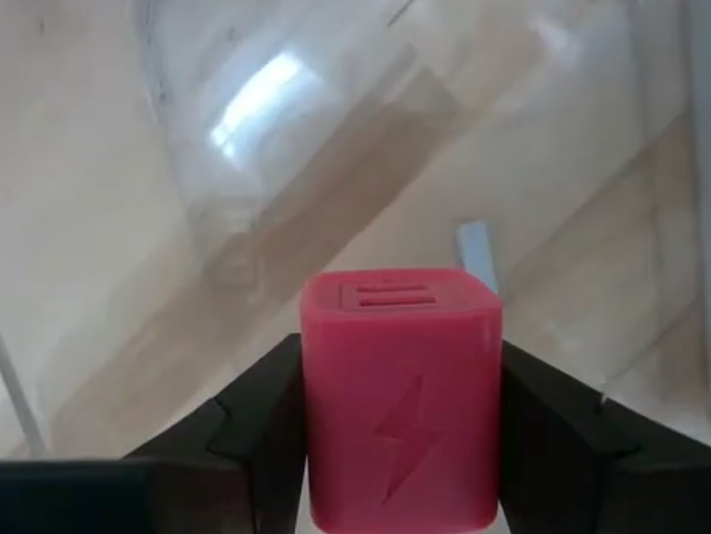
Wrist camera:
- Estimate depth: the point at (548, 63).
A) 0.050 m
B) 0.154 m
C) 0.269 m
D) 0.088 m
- B
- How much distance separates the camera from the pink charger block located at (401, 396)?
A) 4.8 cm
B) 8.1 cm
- B
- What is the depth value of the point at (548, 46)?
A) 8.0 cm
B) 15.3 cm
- B
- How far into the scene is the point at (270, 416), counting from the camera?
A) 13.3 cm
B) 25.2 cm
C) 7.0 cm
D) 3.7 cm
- C
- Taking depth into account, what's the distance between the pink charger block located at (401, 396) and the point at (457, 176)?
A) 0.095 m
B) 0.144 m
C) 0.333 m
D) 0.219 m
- A
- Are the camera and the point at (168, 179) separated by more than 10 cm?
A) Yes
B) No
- A
